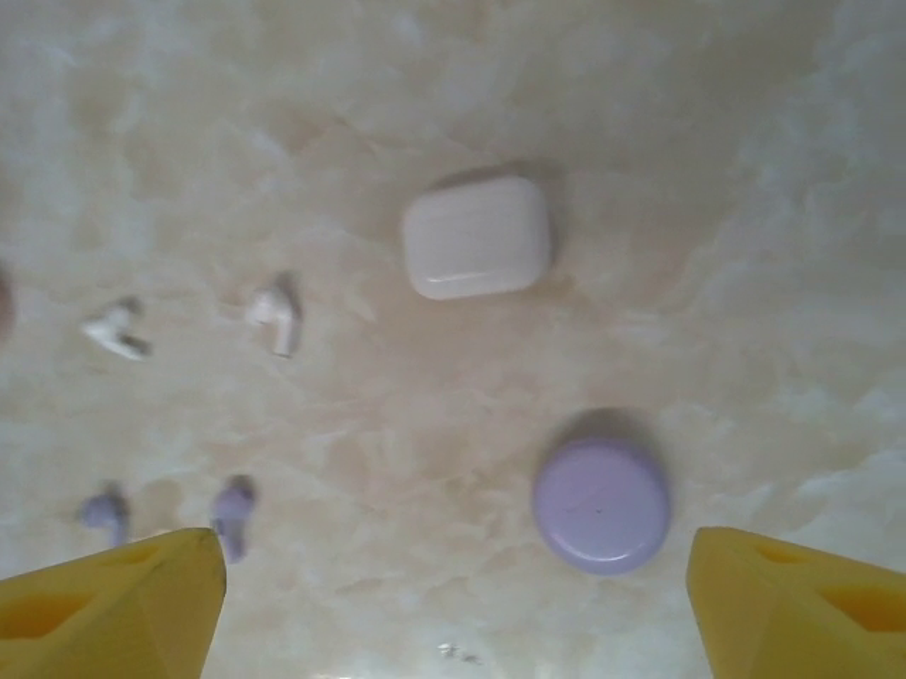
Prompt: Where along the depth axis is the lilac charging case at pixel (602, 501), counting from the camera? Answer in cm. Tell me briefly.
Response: The lilac charging case at pixel (602, 501) is at a depth of 19.6 centimeters.

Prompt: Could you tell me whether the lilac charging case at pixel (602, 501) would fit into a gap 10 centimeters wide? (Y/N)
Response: Y

